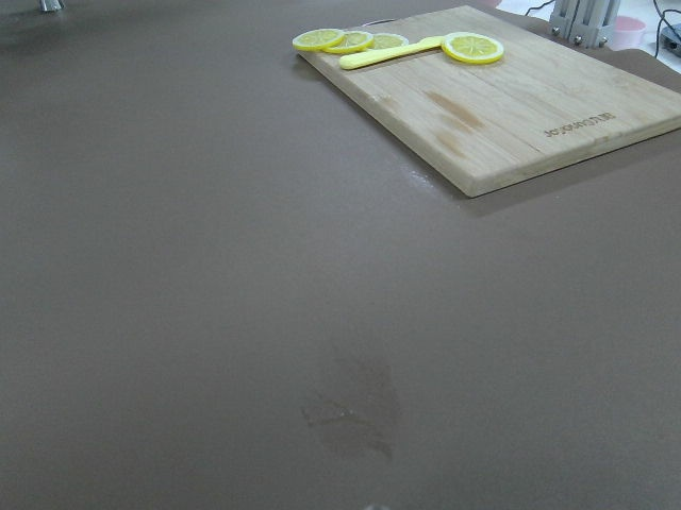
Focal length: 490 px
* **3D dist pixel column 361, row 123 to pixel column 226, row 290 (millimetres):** 219
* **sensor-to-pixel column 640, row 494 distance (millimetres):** 194
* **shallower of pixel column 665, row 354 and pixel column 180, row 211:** pixel column 665, row 354
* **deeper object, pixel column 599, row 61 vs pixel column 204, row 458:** pixel column 599, row 61
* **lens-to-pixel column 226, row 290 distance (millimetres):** 284
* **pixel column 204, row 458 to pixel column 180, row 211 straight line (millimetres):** 185
